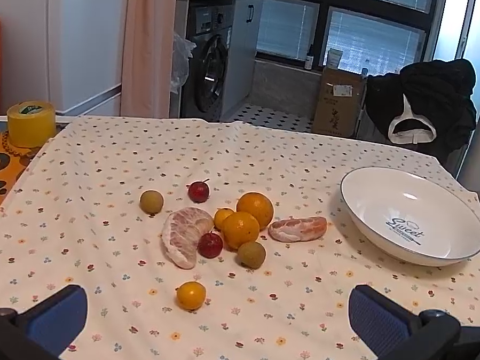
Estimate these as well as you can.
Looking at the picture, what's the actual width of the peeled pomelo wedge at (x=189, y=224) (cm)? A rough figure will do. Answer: 4 cm or so.
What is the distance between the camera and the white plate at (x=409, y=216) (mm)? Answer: 506 mm from the camera.
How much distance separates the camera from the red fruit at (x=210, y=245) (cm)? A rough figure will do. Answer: 40 cm, roughly.
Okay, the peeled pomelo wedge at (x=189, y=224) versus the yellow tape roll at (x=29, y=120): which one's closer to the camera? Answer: The peeled pomelo wedge is closest.
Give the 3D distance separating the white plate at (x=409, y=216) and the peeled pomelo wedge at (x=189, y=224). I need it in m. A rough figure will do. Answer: Looks like 0.31 m.
